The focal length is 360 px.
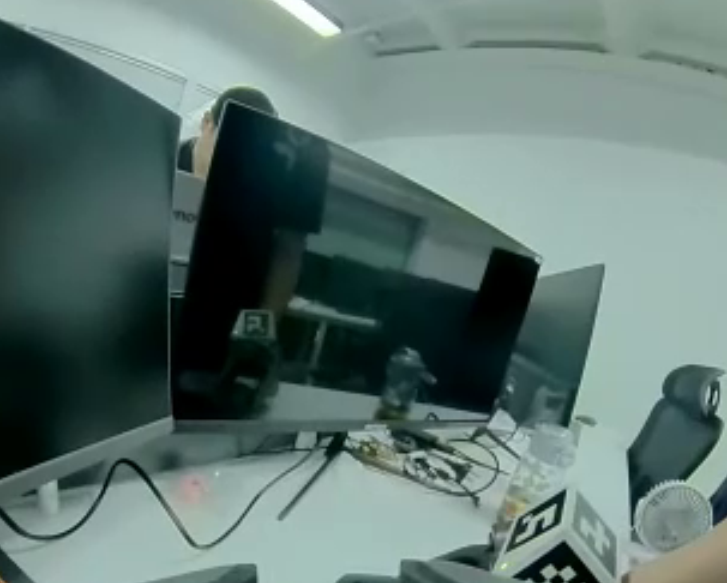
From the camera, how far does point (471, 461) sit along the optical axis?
69.7 cm

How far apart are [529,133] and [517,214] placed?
0.70 metres

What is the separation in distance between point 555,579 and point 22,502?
517mm

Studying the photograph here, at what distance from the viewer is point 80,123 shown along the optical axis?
0.23 metres

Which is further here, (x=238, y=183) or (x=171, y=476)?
(x=171, y=476)

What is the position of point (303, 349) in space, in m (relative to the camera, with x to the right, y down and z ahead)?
(-0.075, 0.070, 0.443)

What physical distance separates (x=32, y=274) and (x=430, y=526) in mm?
553

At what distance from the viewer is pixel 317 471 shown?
0.51 m

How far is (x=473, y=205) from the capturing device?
2875 millimetres

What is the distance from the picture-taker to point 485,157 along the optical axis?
2.90 meters

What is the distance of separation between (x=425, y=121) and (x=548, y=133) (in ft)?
3.51

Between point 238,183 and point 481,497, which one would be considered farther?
point 481,497

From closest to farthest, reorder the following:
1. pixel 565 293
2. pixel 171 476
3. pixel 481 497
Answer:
pixel 171 476, pixel 481 497, pixel 565 293

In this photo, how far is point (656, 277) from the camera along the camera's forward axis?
209.2cm

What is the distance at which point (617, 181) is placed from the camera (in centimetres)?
234.0

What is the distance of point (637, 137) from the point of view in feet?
7.61

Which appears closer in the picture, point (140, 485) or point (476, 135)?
point (140, 485)

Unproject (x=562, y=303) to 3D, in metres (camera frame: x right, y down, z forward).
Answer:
(0.427, 0.011, 0.742)

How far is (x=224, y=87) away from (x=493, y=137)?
216.3 cm

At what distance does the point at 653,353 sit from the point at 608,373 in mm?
324

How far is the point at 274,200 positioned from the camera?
0.40 meters

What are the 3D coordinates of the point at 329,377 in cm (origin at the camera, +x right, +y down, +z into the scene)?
(-4.5, 11.5, 47.2)

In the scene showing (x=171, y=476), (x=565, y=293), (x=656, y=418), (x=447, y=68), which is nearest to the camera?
(x=171, y=476)
